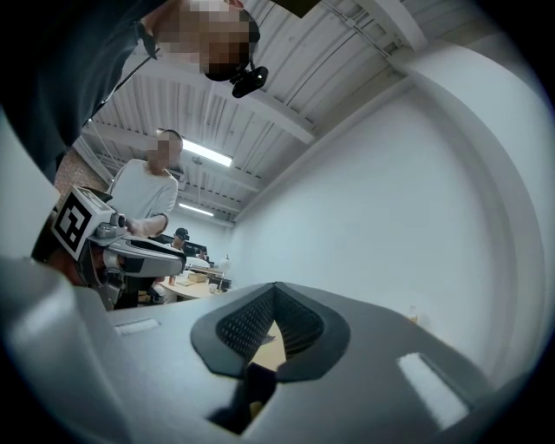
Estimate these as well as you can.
point x=227, y=242 z distance from camera = 16 feet
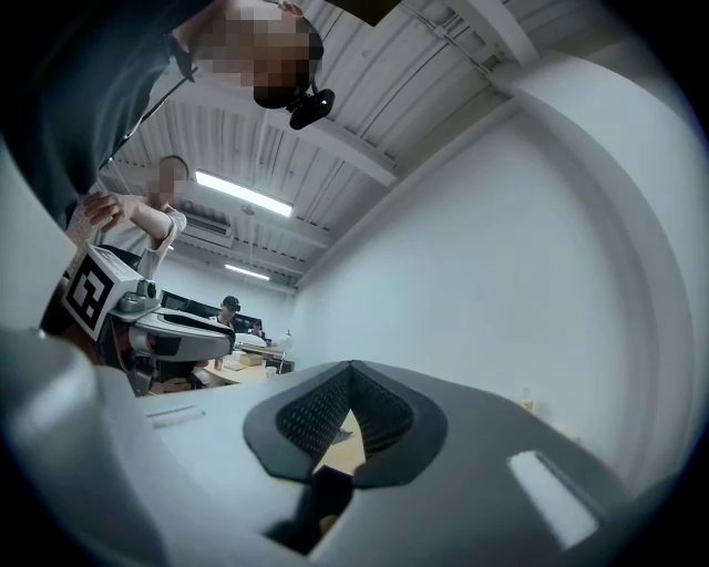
point x=307, y=277 z distance from camera = 13 feet
